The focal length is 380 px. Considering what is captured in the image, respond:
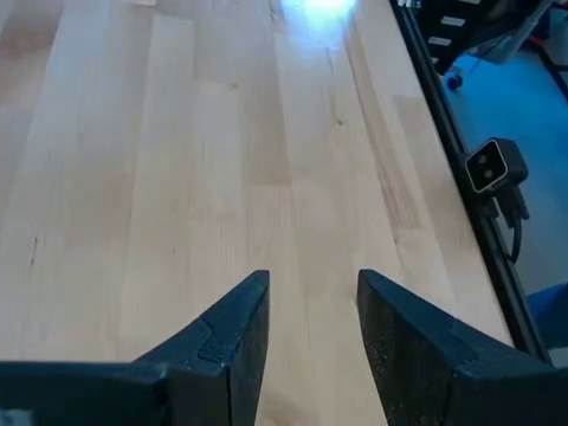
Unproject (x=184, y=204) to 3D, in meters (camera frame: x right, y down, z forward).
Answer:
(-0.086, -0.008, 0.326)

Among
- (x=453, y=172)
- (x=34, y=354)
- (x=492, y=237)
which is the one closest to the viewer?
(x=34, y=354)

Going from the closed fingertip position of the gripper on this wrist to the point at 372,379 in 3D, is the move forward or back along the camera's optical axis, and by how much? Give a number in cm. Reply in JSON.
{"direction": "forward", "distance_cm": 18.0}

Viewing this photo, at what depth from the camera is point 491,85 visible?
193.3cm

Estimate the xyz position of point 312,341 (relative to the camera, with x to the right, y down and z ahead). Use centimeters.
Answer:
(2.2, 9.9, 29.4)

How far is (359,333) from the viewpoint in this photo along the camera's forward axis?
0.306m

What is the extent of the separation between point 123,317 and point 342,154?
0.254m

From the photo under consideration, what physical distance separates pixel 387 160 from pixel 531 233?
1.380m

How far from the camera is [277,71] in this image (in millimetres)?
437

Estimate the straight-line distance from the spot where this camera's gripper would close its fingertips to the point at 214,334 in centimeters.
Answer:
4.7

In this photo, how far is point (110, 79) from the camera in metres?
0.375

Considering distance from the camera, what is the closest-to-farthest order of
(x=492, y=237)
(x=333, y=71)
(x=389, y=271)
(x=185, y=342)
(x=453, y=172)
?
(x=185, y=342), (x=389, y=271), (x=492, y=237), (x=453, y=172), (x=333, y=71)

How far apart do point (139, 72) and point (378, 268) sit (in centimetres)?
30.4

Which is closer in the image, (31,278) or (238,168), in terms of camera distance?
(31,278)

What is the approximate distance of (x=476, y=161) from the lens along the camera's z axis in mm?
398

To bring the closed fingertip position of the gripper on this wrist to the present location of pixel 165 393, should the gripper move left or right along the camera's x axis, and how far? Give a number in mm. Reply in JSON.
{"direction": "left", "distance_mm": 19}

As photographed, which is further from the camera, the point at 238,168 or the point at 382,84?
the point at 382,84

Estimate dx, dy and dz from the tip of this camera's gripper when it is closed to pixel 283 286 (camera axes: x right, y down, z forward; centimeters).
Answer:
(-0.9, 4.0, 20.1)

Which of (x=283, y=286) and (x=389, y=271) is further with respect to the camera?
(x=389, y=271)

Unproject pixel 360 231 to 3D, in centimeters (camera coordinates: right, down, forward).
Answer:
(7.0, 1.7, 35.4)

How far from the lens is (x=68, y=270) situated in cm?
27.8

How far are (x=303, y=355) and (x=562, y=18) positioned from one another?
3.101 metres

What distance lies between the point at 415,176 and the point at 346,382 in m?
0.224

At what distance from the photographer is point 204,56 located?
16.61 inches

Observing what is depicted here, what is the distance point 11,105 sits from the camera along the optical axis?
13.17 inches

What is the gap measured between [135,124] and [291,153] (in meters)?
0.151

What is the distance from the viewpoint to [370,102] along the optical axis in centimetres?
44.7
